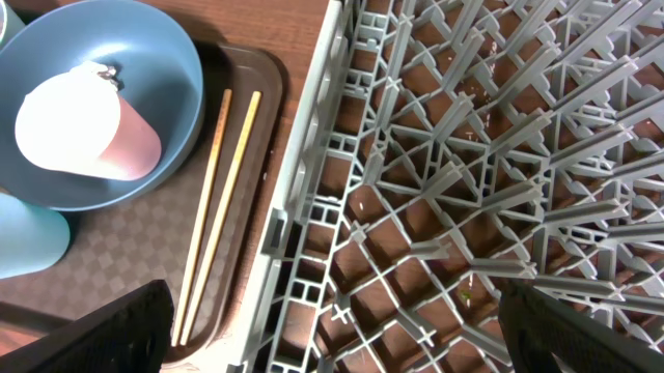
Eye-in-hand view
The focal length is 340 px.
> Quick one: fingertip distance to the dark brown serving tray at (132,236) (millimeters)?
284
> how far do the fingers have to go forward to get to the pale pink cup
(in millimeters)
159
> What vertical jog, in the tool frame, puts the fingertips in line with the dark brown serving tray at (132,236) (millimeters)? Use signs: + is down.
102
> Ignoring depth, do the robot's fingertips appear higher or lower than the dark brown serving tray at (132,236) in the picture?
lower
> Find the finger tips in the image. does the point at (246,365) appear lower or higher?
lower
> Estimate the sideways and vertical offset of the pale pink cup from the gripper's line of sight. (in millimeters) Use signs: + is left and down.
176, -5
